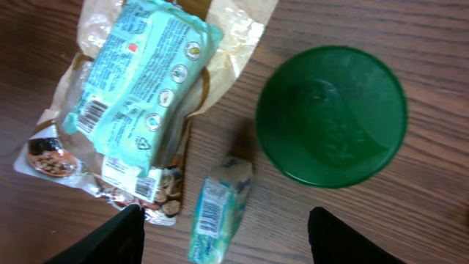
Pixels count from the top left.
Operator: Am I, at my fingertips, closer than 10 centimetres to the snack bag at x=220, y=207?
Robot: yes
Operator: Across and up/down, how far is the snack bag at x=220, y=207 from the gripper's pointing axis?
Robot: left: 0.8 centimetres, down: 4.4 centimetres
